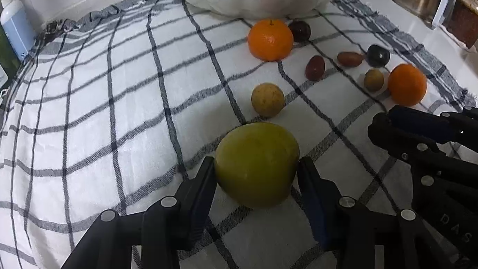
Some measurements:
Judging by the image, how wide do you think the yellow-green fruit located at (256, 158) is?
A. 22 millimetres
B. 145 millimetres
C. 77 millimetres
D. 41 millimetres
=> D.
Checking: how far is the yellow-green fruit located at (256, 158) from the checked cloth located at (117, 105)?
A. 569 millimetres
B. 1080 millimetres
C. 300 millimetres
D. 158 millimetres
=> D.
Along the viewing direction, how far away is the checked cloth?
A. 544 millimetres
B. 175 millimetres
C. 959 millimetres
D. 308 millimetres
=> B.
